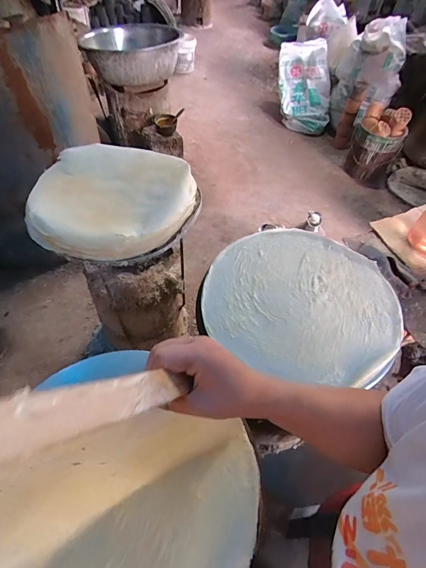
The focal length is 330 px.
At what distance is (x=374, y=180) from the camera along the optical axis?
2.294 m

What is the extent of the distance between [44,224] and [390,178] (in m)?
2.357

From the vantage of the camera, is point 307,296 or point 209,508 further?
point 307,296

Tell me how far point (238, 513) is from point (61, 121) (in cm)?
149.3

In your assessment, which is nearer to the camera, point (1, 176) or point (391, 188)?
point (1, 176)

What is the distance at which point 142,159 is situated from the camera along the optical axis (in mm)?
843

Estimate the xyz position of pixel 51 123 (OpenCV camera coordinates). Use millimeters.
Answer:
(-650, -646, 1308)

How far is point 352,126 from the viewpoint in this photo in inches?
92.07

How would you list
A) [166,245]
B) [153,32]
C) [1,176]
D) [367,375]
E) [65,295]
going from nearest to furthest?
[367,375], [166,245], [1,176], [65,295], [153,32]

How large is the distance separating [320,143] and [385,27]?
796 mm

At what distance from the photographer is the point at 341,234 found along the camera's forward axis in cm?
197.2

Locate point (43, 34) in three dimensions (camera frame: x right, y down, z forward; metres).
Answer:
(-0.608, -0.895, 1.167)

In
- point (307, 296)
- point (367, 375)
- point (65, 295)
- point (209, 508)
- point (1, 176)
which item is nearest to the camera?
point (209, 508)

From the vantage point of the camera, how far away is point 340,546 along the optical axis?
296 millimetres

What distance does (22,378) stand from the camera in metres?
1.311

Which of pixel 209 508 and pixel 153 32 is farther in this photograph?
pixel 153 32

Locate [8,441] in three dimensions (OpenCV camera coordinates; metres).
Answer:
(-0.085, 0.065, 0.135)

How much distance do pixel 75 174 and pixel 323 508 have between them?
3.201ft

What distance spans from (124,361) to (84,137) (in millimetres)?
1296

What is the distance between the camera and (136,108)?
6.362 feet

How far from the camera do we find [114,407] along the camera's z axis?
0.203m

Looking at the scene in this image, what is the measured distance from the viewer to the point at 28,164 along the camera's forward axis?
1.368 metres

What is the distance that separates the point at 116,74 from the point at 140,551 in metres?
2.082
